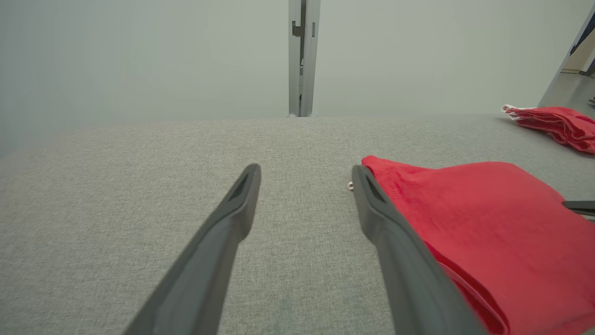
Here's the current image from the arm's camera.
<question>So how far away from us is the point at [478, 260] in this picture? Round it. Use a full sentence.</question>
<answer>The point at [478, 260] is at a depth of 17 cm.</answer>
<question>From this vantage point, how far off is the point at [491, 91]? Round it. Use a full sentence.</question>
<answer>The camera is separated from the point at [491, 91] by 80 cm.</answer>
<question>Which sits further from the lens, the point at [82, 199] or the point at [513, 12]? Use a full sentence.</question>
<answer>When the point at [513, 12] and the point at [82, 199] are compared by camera distance, the farther is the point at [513, 12].</answer>
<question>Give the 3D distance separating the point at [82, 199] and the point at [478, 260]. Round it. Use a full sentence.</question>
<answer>The actual distance between the point at [82, 199] and the point at [478, 260] is close to 37 cm.</answer>
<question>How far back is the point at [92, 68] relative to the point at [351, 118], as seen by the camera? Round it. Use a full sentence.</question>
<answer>Relative to the camera, the point at [92, 68] is deeper than the point at [351, 118] by 17 cm.</answer>
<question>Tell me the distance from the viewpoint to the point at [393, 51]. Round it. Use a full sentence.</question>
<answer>The range from the camera to the point at [393, 51] is 67 cm.</answer>
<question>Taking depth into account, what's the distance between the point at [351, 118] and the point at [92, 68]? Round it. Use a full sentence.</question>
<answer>The 3D distance between the point at [351, 118] and the point at [92, 68] comes to 70 cm.</answer>
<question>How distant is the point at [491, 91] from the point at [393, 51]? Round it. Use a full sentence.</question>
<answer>Measured in 3D, the distance from the point at [393, 51] to the point at [491, 91] is 45 cm.</answer>
